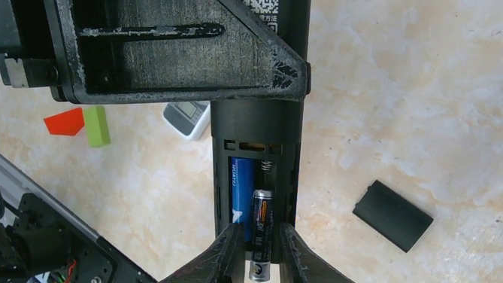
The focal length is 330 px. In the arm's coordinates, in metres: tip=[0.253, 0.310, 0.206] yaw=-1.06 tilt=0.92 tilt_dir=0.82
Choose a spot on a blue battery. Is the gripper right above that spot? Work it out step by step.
Blue battery: at (243, 165)
Spot straight below the gripper: (259, 227)
Offset right in the picture ≈ -0.004 m
Offset up in the picture ≈ 0.028 m
Picture right, in the arm's axes = (cos(yaw), sin(yaw)) = (cos(-1.06), sin(-1.06)) = (0.489, -0.872)
Picture up, in the arm's axes = (-sin(yaw), cos(yaw)) = (0.872, 0.489)
Move = offset right * picture right + offset up * picture up = -0.004 * (0.489, -0.872) + 0.028 * (0.872, 0.489) = (0.022, 0.017) m
New position = tip + move = (0.253, 0.310) + (0.022, 0.017) = (0.275, 0.327) m
Distance to move = sqrt(0.022^2 + 0.017^2) = 0.028 m
Lined up (within 0.02 m)? 0.028 >= 0.02, so no
